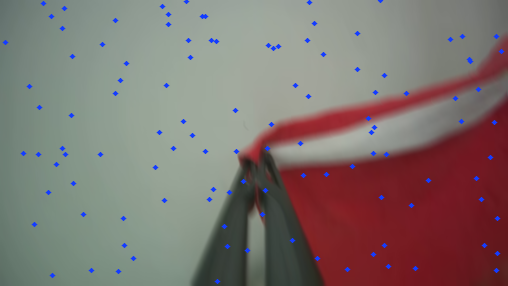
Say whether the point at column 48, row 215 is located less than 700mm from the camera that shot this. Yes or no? yes
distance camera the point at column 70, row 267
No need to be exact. 302mm
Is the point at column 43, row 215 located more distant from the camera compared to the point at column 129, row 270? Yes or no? no
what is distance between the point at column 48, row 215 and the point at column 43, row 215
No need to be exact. 6mm
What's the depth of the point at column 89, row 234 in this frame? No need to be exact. 310mm
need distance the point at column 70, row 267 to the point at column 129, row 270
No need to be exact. 91mm
